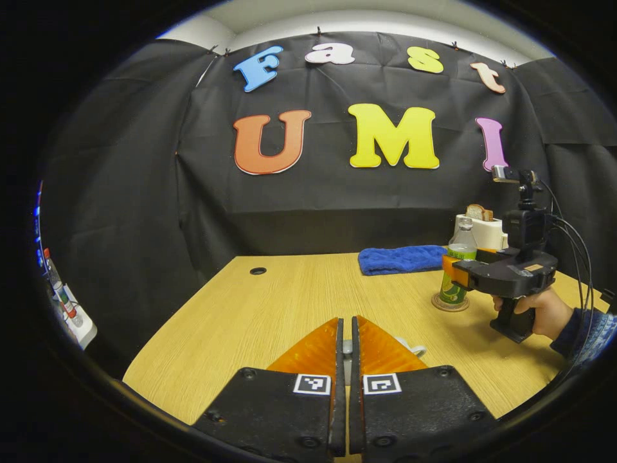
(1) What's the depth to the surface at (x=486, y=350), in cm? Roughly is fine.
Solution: I'd estimate 17 cm.
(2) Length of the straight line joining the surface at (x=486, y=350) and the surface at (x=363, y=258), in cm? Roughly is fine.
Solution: I'd say 46 cm.
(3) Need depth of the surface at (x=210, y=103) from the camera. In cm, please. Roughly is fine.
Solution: Around 65 cm.
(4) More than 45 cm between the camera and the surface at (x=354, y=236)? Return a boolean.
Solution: true
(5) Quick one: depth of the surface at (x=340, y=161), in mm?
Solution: 652 mm or so.
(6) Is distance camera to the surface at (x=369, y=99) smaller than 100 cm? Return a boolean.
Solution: true
